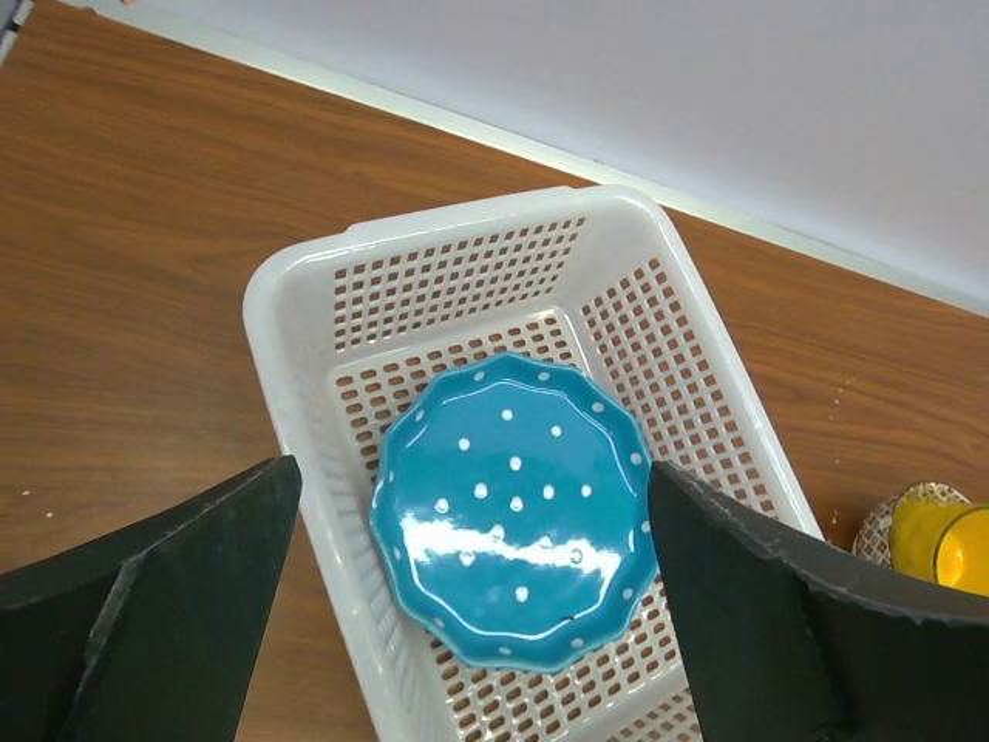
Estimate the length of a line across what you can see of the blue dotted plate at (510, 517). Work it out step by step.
Real size ≈ 19.0 cm
Edges: (499, 356), (522, 667)
Apparent size = √((522 - 499)² + (667 - 356)²) = 312 px
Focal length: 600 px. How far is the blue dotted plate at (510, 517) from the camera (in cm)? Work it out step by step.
Distance = focal length · real size / apparent size = 600 · 19.0 / 312 = 36.5 cm
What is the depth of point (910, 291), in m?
0.613
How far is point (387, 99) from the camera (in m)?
0.482
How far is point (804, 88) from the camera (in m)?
0.444
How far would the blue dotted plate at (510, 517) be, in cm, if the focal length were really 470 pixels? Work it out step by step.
Distance = focal length · real size / apparent size = 470 · 19.0 / 312 = 28.6 cm
